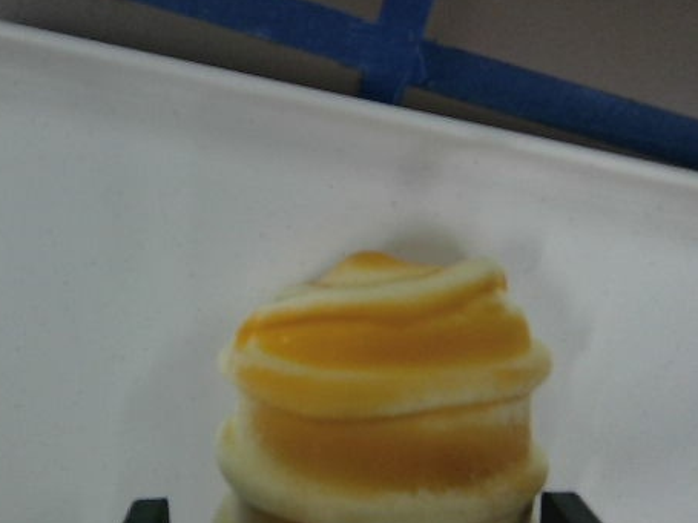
Guess how far pixel x=507, y=105 is from the lens.
approximately 15.6 centimeters

Estimate how far from the lens pixel x=448, y=447 is.
approximately 13.0 centimeters

how far between pixel x=217, y=89 and pixel x=507, y=105
approximately 6.2 centimeters

How far back from the lens is pixel x=161, y=348?
approximately 16.4 centimeters

closest to cam between pixel x=338, y=467 and pixel x=217, y=89?
pixel x=338, y=467

How far does pixel x=356, y=134 lie from the point of view of this shot?
approximately 15.1 centimeters

